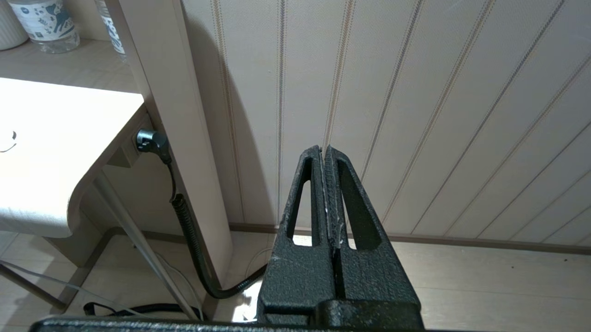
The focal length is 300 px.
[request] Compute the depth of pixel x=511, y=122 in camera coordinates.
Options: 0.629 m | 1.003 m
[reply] 0.629 m
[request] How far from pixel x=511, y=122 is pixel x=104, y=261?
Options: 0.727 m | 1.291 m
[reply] 1.291 m
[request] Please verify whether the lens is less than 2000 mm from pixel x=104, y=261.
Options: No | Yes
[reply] Yes
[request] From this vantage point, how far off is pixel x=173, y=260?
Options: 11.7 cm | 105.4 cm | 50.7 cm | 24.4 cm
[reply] 105.4 cm
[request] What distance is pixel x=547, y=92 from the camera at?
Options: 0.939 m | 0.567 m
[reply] 0.567 m
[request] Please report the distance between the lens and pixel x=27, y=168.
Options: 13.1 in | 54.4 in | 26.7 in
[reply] 13.1 in
